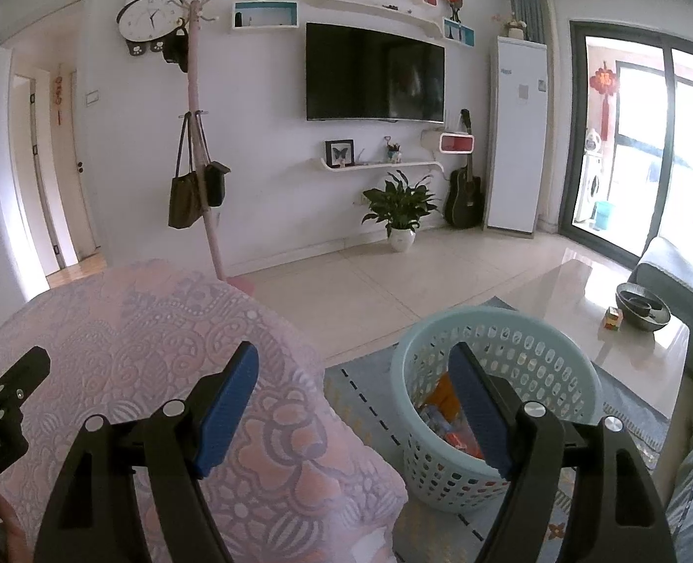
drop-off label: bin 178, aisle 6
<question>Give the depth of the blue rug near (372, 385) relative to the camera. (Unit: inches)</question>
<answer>Around 22.4 in.</answer>
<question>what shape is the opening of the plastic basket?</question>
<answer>round</answer>
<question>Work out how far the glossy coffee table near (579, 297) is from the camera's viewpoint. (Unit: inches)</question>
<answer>Around 31.5 in.</answer>
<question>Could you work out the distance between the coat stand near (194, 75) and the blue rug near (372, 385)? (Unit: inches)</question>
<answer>Around 55.1 in.</answer>
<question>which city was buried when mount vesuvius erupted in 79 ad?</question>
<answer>pompeii was buried by that eruption, along with nearby towns like herculaneum.</answer>
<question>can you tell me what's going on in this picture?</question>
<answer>it's a living room seen from behind some black gripper jaws, with a pink cover, a plastic basket on a rug, a wall-mounted tv, a potted plant and a guitar.</answer>
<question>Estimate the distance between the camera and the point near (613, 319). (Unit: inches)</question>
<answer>Around 25.0 in.</answer>
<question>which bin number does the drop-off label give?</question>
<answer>the label says bin 178.</answer>
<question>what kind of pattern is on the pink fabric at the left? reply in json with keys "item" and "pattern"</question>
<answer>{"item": "pink fabric", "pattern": "floral"}</answer>
